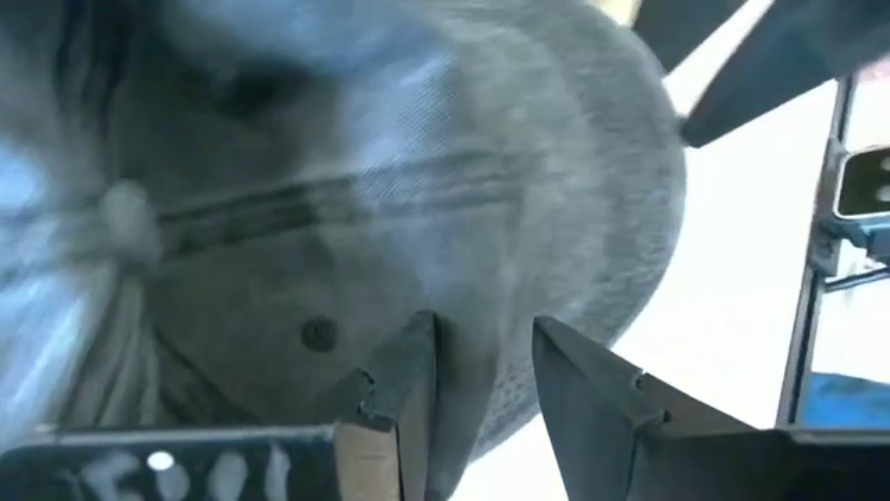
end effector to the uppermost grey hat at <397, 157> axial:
4 cm
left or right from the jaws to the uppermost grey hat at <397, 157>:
Left
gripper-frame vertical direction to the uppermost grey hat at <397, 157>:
Up
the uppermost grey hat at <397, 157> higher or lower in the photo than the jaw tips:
Higher
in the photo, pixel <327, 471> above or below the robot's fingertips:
Below
